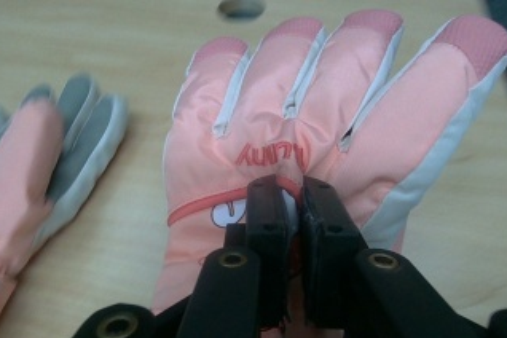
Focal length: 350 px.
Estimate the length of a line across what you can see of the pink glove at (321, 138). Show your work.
Physical span ≈ 12.4 cm
Edge pixels: (166, 180), (487, 95)
Span in the image = √((487 - 166)² + (180 - 95)²) = 332 px
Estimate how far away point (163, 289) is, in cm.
11.8
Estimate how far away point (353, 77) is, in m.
0.144
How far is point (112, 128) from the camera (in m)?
0.238
